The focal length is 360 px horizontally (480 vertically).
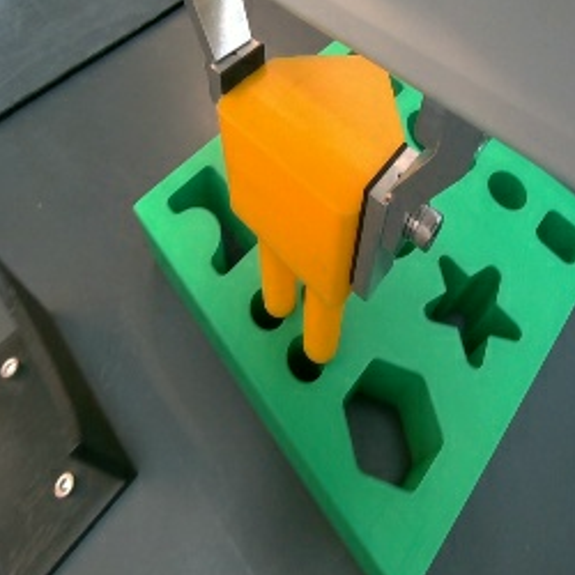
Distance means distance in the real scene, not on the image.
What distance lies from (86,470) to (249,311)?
0.126 metres

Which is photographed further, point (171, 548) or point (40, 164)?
point (40, 164)

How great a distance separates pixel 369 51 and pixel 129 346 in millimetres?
228

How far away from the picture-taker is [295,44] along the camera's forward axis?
0.383m

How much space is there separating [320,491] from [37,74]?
1.248ft

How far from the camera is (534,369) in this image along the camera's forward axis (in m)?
0.202

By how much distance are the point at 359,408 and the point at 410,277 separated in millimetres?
74

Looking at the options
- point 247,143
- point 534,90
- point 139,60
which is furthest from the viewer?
point 139,60

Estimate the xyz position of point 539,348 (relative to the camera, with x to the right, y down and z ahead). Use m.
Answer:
(0.145, 0.026, 0.207)

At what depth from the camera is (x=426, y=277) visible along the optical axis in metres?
0.223

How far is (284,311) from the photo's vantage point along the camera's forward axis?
0.201 meters

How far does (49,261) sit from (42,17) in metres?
0.194

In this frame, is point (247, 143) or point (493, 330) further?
point (493, 330)

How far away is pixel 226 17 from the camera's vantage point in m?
0.129

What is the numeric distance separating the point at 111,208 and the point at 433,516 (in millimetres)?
284

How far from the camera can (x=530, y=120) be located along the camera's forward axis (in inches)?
2.42

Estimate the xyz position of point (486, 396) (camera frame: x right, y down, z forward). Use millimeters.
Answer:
(108, 45, 196)

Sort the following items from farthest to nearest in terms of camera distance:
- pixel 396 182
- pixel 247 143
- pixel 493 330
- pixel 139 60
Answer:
pixel 139 60
pixel 493 330
pixel 247 143
pixel 396 182

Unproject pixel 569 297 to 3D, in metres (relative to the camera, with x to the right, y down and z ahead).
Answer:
(0.173, 0.005, 0.220)

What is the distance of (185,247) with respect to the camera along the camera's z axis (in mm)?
226

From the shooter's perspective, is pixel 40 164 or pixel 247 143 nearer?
pixel 247 143

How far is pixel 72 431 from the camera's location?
0.537 feet

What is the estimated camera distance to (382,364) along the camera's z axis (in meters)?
0.206
